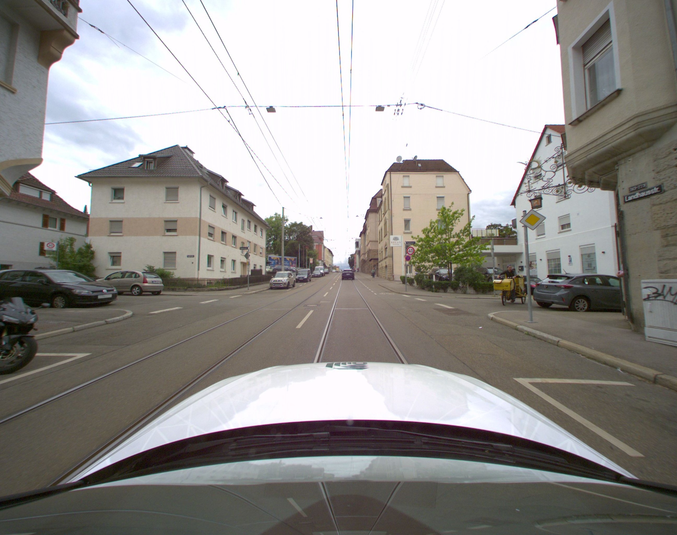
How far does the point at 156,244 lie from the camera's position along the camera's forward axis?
865 inches

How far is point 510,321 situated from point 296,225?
69.0 m

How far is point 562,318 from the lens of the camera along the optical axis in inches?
271

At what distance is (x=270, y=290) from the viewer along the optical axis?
21.7 meters

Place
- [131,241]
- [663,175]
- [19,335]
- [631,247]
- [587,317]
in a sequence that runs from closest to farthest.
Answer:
[19,335] < [663,175] < [631,247] < [587,317] < [131,241]

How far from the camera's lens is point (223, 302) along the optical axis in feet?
40.9

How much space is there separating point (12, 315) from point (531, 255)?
108 ft

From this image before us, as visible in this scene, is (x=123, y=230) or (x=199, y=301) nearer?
(x=199, y=301)

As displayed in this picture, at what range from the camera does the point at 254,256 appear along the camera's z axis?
36.0m

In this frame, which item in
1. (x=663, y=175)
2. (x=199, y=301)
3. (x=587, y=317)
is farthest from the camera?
(x=199, y=301)

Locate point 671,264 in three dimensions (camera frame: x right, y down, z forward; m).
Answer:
(6.07, -0.02, 4.68)

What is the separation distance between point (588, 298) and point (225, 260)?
92.6 ft

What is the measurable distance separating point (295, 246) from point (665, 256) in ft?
220

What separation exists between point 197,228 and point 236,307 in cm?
1519

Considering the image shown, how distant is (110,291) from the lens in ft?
34.1

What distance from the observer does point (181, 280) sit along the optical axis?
60.3ft

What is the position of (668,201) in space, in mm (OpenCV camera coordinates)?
(6064, -1190, 4722)

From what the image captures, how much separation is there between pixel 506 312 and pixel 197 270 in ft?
74.8

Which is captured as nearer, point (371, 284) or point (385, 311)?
point (385, 311)

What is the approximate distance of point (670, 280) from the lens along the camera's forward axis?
4.40 meters

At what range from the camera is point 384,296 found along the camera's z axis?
49.1 feet

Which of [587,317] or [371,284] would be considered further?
[371,284]

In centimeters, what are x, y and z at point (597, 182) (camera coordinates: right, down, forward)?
(660, -213, 658)
